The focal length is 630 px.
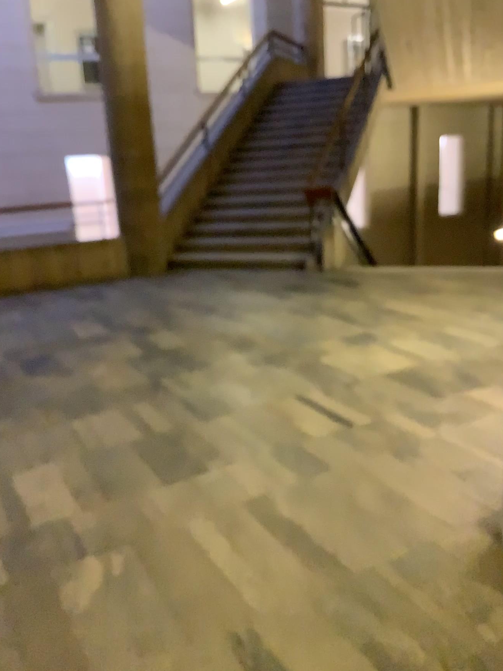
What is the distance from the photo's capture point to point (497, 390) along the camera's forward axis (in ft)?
11.5

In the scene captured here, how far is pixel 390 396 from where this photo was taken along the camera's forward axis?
3.50 metres

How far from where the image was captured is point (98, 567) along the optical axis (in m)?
2.16

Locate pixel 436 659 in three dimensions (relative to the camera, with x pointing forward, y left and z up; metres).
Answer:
(1.71, -0.50, -0.88)

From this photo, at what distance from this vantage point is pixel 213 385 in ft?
12.4

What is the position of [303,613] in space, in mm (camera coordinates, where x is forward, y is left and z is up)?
(1901, -156, -836)

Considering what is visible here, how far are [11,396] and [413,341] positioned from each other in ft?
8.81

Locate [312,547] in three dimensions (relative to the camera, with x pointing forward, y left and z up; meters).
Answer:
(2.22, -0.21, -0.74)

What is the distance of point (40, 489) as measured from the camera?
2.70 m

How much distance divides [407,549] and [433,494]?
1.28 ft

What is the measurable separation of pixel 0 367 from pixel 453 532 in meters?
3.24

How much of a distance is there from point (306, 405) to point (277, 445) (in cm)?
50

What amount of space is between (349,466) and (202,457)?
0.67 meters

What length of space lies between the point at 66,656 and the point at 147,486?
95 cm

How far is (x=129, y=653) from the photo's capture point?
177 cm

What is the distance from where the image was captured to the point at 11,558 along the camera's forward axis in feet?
7.33

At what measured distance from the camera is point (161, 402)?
357 cm

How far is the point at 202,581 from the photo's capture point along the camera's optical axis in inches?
81.3
